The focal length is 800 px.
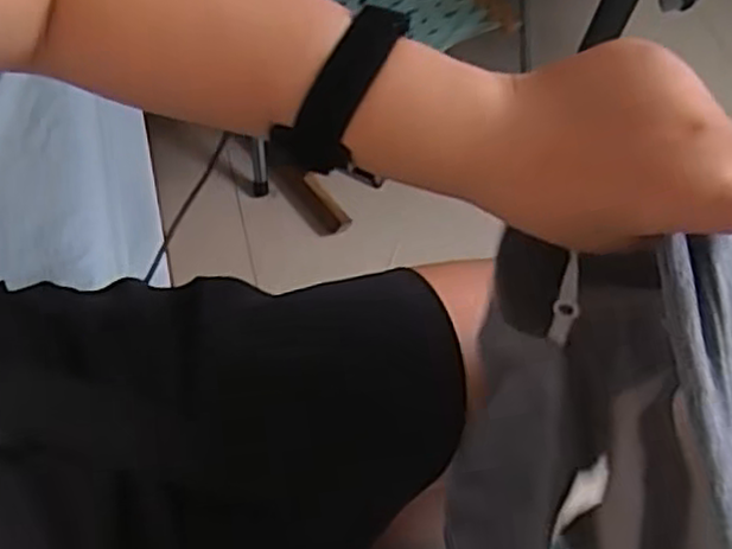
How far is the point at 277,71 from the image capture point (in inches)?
13.24

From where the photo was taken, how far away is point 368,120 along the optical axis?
32.6 cm

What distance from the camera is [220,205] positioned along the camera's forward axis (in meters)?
1.183

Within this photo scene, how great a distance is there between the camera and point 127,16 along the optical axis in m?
0.304

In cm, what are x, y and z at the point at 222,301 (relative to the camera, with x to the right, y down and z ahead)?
(-9.6, 1.7, 52.2)

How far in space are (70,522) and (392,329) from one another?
23.5 centimetres

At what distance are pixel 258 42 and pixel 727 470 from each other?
227 millimetres

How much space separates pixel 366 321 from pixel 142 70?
25.1 cm

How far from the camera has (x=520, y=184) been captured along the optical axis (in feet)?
1.079

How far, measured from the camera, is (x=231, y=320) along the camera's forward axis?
514 millimetres

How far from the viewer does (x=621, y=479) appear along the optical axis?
418 millimetres

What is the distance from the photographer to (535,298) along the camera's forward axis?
43.0 centimetres

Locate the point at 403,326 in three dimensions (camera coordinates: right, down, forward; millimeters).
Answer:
(20, 31, 527)

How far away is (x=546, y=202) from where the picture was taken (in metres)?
0.332

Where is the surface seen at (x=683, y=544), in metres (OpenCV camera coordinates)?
(0.132, 0.114, 0.396)

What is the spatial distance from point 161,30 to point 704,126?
20.5 cm
